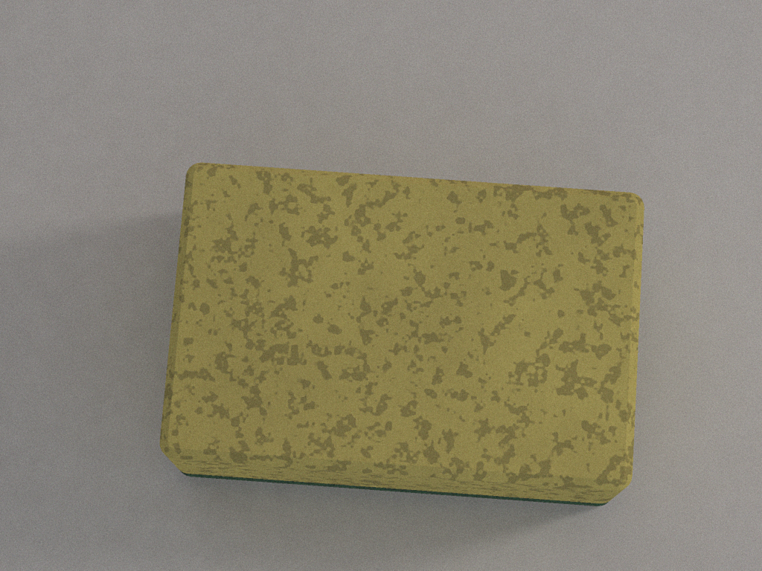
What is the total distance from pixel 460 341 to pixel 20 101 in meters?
0.13

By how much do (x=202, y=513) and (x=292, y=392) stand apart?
0.05 metres

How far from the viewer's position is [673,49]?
0.47m

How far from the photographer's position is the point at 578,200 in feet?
1.36

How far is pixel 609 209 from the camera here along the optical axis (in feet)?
1.36

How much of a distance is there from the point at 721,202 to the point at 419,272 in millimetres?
89

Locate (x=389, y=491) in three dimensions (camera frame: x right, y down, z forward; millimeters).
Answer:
(2, 49, 440)

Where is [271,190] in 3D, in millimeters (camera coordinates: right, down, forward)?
(-24, -21, 416)

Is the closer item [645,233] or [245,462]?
[245,462]

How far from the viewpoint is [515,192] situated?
0.42m

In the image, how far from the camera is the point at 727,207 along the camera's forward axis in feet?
1.50

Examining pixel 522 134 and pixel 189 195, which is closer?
pixel 189 195

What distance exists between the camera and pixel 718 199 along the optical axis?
0.46m

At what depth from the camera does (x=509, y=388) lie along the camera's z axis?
1.333ft

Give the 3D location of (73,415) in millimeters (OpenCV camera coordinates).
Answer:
(-74, 31, 445)

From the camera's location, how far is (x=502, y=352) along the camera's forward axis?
16.06 inches

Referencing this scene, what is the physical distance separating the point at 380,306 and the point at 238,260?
1.31 inches

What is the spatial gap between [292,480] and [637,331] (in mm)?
88

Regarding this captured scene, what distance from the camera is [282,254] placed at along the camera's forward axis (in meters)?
0.41

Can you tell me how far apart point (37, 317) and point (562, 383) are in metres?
0.13
